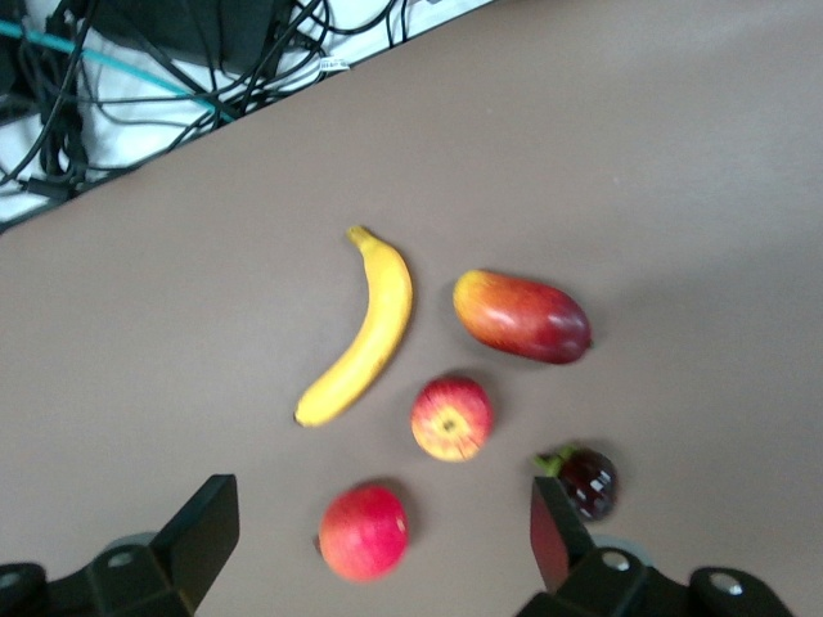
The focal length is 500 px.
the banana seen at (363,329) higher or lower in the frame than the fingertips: higher
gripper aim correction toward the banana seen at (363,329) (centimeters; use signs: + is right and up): (-4, 2)
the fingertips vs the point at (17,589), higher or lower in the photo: higher
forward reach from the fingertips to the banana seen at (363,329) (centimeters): 29
